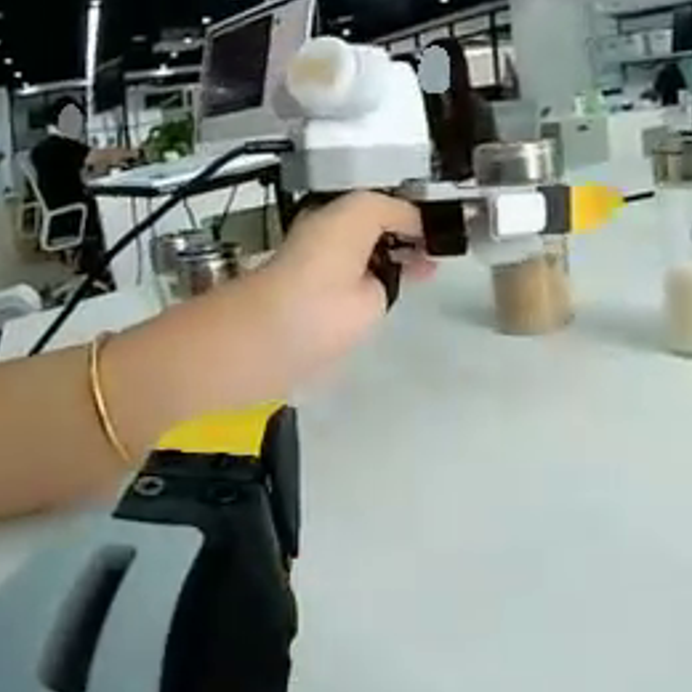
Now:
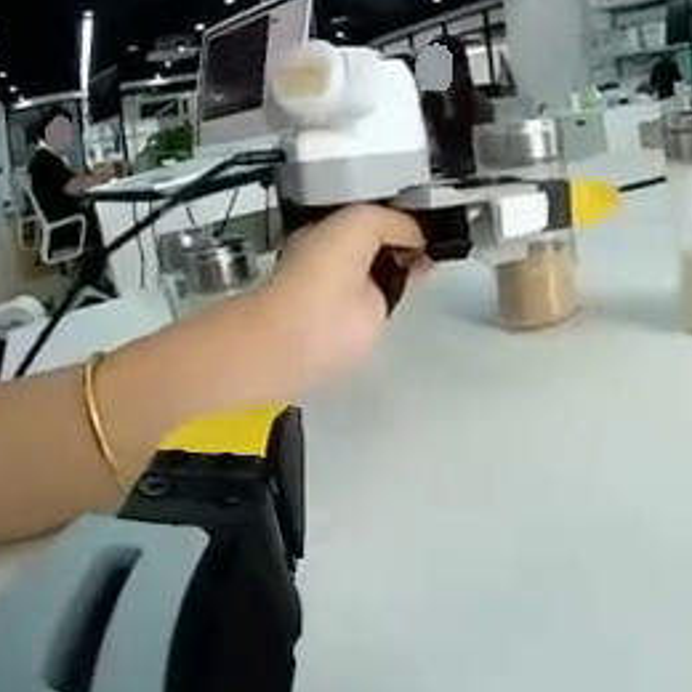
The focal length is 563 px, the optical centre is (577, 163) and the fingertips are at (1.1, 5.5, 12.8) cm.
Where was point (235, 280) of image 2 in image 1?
[225, 283]
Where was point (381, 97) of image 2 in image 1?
[387, 92]
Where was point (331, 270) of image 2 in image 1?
[332, 257]
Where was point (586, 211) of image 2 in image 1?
[586, 217]
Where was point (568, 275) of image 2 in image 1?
[561, 287]
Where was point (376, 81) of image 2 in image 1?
[382, 76]
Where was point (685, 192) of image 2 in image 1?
[673, 213]
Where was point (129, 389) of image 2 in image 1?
[133, 371]
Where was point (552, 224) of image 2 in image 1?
[550, 229]
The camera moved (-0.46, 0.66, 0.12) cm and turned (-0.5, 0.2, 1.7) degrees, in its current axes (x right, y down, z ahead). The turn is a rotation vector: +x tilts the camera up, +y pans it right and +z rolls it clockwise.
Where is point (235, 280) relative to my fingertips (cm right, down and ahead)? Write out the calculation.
In image 1: (225, 283)
Lens distortion: too large to triangulate
Depth by eye ≈ 25.1 cm
Right of the camera ≈ -17.9 cm
Down from the camera ≈ 6.2 cm
Offset = (right, down, depth) − fingertips = (-17.9, 6.2, 25.1) − (1.1, 5.5, 12.8) = (-19.0, 0.7, 12.3) cm
Would closing now pinch that exact spot? no
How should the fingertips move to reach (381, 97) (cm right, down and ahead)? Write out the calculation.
In image 1: (387, 92)
Lens distortion: too large to triangulate
Depth by eye ≈ 24.5 cm
Right of the camera ≈ -8.9 cm
Down from the camera ≈ -3.0 cm
Offset = (right, down, depth) − fingertips = (-8.9, -3.0, 24.5) − (1.1, 5.5, 12.8) = (-10.0, -8.5, 11.7) cm
Would closing now pinch that exact spot? no
